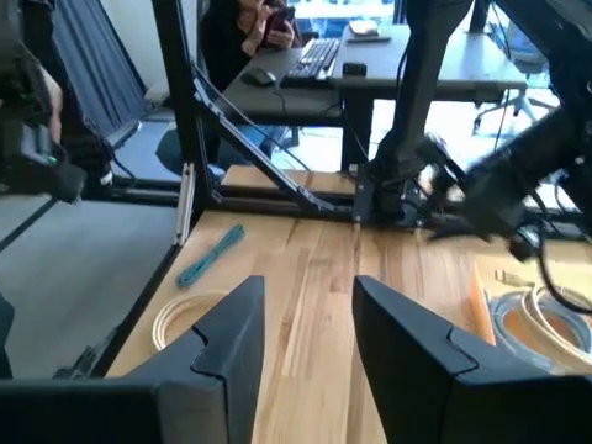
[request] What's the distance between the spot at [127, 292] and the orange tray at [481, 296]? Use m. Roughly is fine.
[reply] 1.6 m
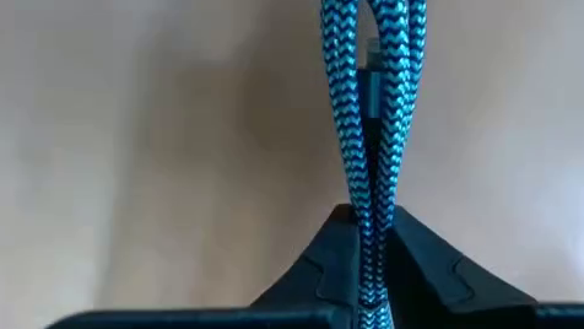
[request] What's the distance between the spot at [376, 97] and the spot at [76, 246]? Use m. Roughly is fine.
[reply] 0.1 m
